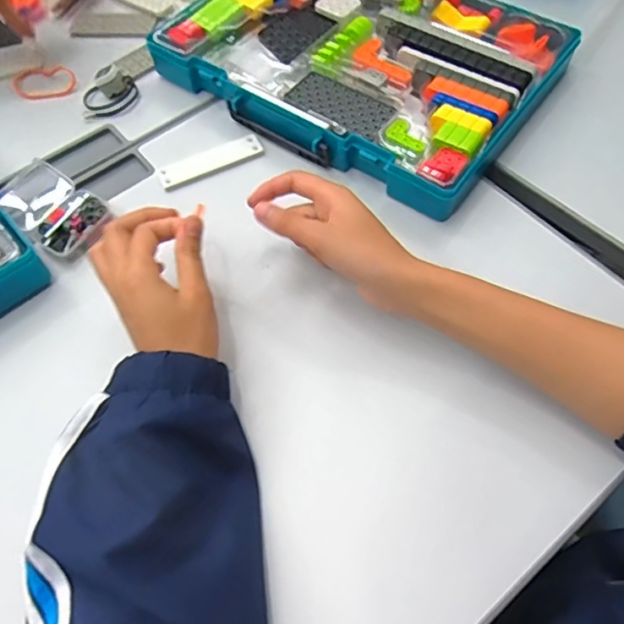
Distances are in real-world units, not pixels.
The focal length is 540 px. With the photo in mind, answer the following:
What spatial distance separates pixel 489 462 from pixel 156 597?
0.740 feet

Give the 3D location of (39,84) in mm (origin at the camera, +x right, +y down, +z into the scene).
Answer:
(-296, -247, 589)

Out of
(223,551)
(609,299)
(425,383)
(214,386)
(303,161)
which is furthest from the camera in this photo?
(303,161)

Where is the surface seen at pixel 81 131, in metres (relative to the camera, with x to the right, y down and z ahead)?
(-0.234, -0.183, 0.550)

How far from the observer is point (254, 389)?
0.40 meters

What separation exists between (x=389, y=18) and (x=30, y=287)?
1.434ft

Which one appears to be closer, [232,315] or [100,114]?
[232,315]

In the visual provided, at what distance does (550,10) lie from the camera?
64.5 centimetres

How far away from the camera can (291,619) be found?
32.1 centimetres

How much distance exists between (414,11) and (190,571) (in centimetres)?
55.2

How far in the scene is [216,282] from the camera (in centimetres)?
45.2

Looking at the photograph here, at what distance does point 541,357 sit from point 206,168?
0.34m

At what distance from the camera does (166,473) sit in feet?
1.06

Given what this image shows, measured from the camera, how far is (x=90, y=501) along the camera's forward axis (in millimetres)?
314

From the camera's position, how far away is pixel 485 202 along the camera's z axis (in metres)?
0.48

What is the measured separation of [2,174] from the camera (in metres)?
0.53

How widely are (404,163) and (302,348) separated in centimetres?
18.4

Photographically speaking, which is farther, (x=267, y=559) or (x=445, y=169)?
(x=445, y=169)

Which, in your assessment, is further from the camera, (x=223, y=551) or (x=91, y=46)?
(x=91, y=46)

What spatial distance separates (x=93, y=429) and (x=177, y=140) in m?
0.31

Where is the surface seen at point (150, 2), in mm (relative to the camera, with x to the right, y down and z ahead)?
(-194, -371, 652)

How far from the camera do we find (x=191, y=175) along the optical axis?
51.0 cm

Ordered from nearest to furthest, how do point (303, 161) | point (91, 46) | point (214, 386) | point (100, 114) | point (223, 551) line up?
point (223, 551) < point (214, 386) < point (303, 161) < point (100, 114) < point (91, 46)
